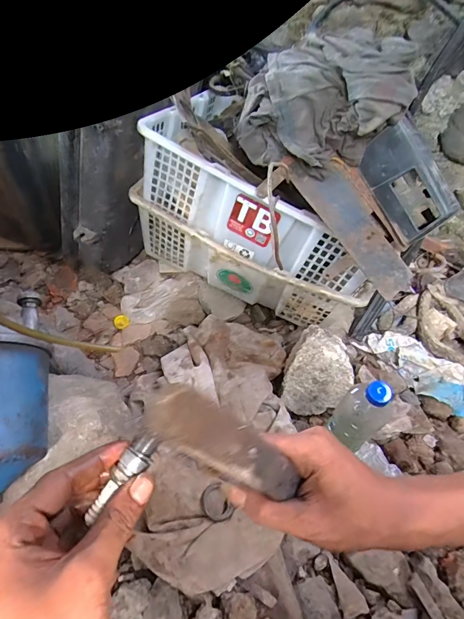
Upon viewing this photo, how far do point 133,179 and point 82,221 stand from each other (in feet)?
0.43

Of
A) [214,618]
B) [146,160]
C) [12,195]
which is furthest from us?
[12,195]

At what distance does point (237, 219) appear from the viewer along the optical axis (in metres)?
0.63

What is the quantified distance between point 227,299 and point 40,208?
0.42 metres

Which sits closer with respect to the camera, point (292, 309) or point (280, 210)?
point (280, 210)

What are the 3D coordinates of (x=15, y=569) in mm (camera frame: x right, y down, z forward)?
(-101, 121, 175)

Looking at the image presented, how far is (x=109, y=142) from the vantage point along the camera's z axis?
0.58 meters

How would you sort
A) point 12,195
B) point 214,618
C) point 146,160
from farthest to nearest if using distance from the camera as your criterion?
point 12,195 > point 146,160 > point 214,618

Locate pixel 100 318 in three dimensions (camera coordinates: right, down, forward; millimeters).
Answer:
(-283, 19, 810)

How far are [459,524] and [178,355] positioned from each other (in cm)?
47.7

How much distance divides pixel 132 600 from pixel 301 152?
0.64m

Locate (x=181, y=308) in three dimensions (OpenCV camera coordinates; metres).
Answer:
(-0.107, -0.003, 0.794)

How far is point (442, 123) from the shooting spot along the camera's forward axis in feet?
2.55

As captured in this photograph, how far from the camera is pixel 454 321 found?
0.79 m

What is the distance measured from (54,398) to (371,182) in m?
0.53

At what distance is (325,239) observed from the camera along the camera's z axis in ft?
1.99

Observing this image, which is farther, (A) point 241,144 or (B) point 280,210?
(B) point 280,210

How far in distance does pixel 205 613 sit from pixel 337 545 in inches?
13.92

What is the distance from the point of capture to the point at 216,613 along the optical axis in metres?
0.50

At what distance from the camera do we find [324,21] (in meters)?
0.71

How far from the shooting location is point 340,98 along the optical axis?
1.662 ft

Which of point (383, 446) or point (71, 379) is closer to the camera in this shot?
point (71, 379)

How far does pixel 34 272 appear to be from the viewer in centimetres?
83.6
